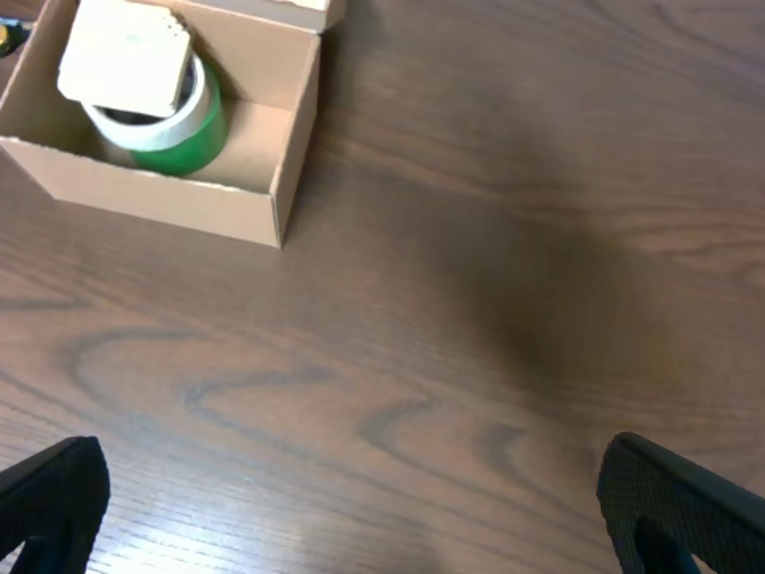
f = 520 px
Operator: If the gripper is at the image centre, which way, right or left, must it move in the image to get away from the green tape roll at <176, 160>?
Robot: right
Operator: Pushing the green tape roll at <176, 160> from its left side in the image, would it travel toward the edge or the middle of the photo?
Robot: the middle
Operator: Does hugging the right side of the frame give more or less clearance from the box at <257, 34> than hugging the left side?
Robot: more
